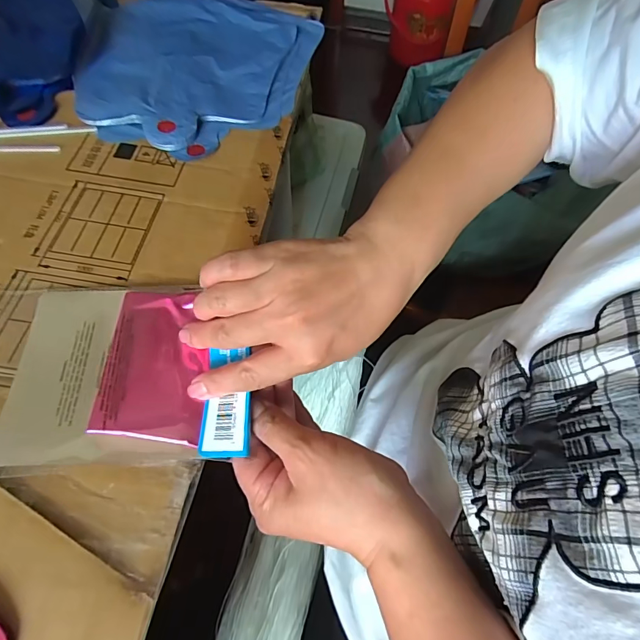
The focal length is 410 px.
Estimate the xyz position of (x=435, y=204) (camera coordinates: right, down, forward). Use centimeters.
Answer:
(7.0, -7.0, 24.5)

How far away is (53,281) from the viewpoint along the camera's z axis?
298 mm

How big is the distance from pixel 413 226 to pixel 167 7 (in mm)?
439

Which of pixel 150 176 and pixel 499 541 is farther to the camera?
pixel 150 176

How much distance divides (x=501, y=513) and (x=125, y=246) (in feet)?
0.977

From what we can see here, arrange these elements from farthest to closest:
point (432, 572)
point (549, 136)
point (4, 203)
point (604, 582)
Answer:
1. point (4, 203)
2. point (549, 136)
3. point (432, 572)
4. point (604, 582)

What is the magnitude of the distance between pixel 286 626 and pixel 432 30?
201.2 centimetres

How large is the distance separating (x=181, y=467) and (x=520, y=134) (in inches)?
11.70

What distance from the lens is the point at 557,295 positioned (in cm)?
18.4

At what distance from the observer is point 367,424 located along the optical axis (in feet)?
1.231

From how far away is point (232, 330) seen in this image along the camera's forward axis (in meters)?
0.234

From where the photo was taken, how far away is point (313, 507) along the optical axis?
22.4 cm

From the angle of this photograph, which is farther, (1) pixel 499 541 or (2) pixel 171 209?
(2) pixel 171 209

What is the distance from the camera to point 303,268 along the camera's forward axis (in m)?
0.227

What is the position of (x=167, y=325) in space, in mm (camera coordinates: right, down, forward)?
(-100, 3, 277)

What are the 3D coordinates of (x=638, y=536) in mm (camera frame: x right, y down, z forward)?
(100, 68, 128)

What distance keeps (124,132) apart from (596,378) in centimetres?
39.8

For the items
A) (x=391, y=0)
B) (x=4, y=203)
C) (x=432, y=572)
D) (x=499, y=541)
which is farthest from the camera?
(x=391, y=0)

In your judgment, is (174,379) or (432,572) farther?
(174,379)

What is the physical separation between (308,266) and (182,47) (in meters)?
0.349

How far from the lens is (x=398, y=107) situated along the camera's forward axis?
0.597m

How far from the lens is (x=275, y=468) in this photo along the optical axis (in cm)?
24.5

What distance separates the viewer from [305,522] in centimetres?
22.7
